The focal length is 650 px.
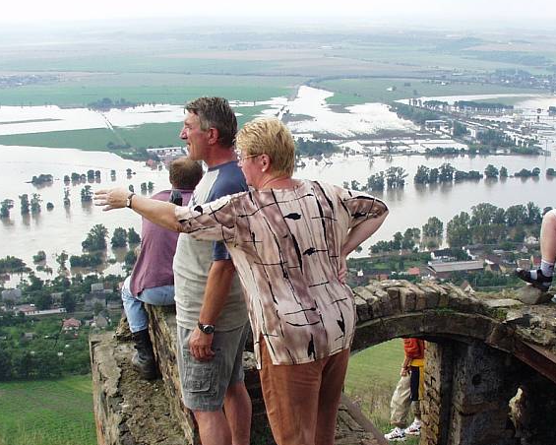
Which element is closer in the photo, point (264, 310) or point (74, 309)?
point (264, 310)

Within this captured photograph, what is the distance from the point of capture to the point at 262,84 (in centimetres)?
8006

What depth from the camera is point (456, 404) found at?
5.67m

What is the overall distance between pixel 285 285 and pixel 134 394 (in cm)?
236

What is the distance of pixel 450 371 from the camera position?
570 centimetres

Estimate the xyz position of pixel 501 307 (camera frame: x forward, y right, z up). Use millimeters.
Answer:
(5560, 1956, -744)

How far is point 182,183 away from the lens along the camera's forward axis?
3.72 meters

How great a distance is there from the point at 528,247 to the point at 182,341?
83.5 ft

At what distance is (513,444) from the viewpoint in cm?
583

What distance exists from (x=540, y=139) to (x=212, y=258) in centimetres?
5585

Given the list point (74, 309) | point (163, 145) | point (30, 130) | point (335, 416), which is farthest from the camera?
point (30, 130)

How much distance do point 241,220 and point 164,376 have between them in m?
2.19

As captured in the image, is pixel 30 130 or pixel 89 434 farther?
pixel 30 130

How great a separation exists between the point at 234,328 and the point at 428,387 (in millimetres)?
3359

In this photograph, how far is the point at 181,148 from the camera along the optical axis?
164ft

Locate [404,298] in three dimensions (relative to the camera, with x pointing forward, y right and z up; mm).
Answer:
(5135, 1019, -611)

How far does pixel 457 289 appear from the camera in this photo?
17.8 feet

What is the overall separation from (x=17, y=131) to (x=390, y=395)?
6356cm

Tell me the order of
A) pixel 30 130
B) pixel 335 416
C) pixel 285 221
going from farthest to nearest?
pixel 30 130 → pixel 335 416 → pixel 285 221

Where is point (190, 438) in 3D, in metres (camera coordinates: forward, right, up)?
(3.83, -0.52, -1.28)

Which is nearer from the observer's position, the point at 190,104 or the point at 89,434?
the point at 190,104

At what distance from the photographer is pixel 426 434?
19.9ft

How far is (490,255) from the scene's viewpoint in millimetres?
24853
